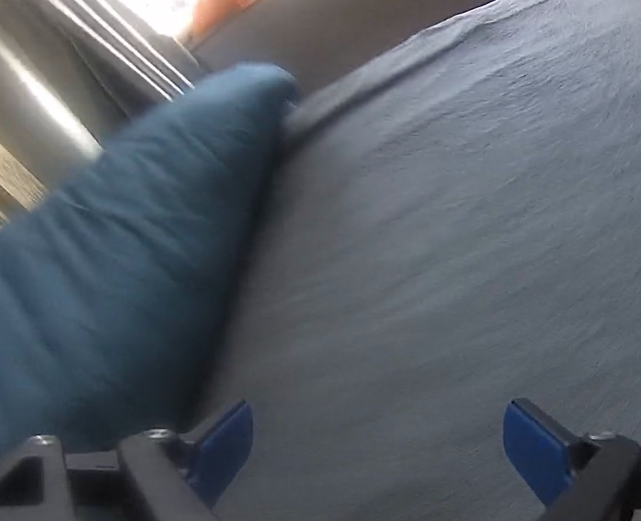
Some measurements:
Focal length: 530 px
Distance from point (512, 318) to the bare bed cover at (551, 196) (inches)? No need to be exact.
I'd say 5 in.

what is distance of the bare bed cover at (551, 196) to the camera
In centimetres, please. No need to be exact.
It's 42 cm away.

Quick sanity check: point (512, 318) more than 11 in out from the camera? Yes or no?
Yes

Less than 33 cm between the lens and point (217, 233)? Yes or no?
No

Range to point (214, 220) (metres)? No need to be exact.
Roughly 0.61 m from the viewpoint.

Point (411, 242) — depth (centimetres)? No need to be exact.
Roughly 50 cm from the viewpoint.

